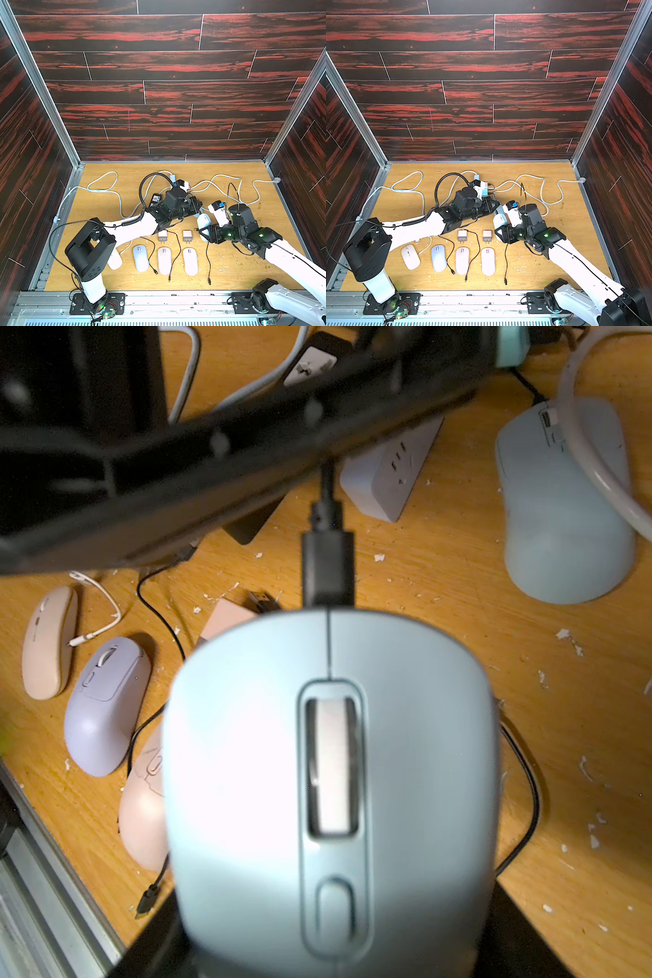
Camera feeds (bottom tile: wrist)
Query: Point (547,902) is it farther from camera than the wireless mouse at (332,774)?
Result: yep
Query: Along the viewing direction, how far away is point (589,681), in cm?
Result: 19.0 centimetres
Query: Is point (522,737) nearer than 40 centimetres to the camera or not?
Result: yep
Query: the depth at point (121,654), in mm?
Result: 314 millimetres
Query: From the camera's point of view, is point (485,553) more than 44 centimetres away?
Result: nope
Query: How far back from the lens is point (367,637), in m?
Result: 0.060 metres
